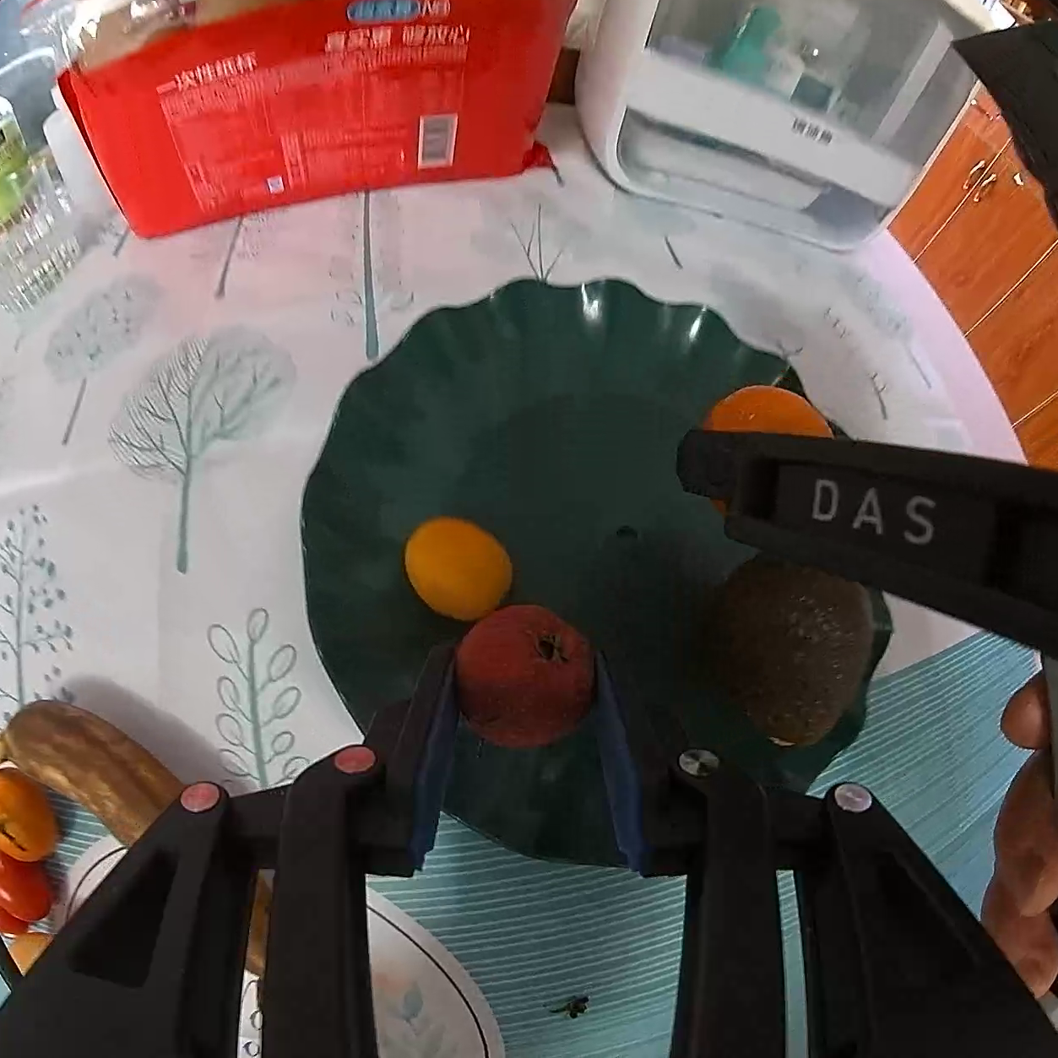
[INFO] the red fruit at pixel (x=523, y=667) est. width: 29 mm
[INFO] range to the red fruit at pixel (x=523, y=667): 104 mm
